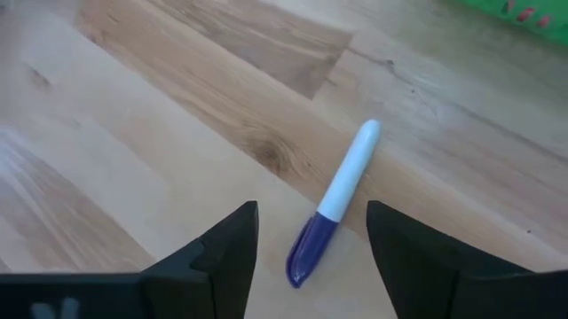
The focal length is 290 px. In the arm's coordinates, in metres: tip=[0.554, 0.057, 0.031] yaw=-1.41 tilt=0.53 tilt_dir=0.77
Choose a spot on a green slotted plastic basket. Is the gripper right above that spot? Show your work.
Green slotted plastic basket: pixel (541, 14)
Going straight down, the gripper lands at: (327, 203)
Offset right in the image ≈ 0.086 m
Offset up in the image ≈ 0.075 m
Image right, in the arm's axes = (cos(yaw), sin(yaw)) = (cos(-1.41), sin(-1.41)) = (0.160, -0.987)
Image up, in the arm's axes = (-sin(yaw), cos(yaw)) = (0.987, 0.160)
Move = offset right · image right + offset up · image up = 0.086 · (0.160, -0.987) + 0.075 · (0.987, 0.160) = (0.088, -0.073) m
New position = tip + move = (0.554, 0.057) + (0.088, -0.073) = (0.642, -0.016) m
Length of the move = √(0.088² + (-0.073)²) = 0.114 m
Lined up (within 0.02 m)? 0.114 ≥ 0.02, so no
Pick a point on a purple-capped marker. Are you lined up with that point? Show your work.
Purple-capped marker: pixel (308, 248)
Going straight down, the gripper lands at: (327, 203)
Offset right in the image ≈ -0.010 m
Offset up in the image ≈ -0.023 m
Image right, in the arm's axes = (cos(yaw), sin(yaw)) = (cos(-1.41), sin(-1.41)) = (0.160, -0.987)
Image up, in the arm's axes = (-sin(yaw), cos(yaw)) = (0.987, 0.160)
Move = offset right · image right + offset up · image up = -0.010 · (0.160, -0.987) + (-0.023) · (0.987, 0.160) = (-0.024, 0.006) m
New position = tip + move = (0.554, 0.057) + (-0.024, 0.006) = (0.530, 0.063) m
Length of the move = √((-0.024)² + 0.006²) = 0.025 m
Lined up (within 0.02 m)? 0.025 ≥ 0.02, so no
